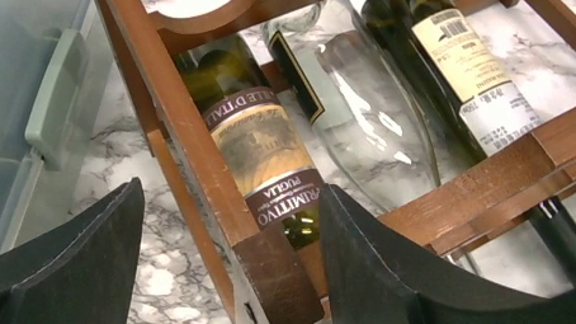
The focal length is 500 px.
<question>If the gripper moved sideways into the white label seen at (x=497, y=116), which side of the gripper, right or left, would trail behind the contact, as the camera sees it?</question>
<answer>left</answer>
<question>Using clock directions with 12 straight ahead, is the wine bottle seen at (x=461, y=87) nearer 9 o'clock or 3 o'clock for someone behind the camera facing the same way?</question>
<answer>3 o'clock</answer>
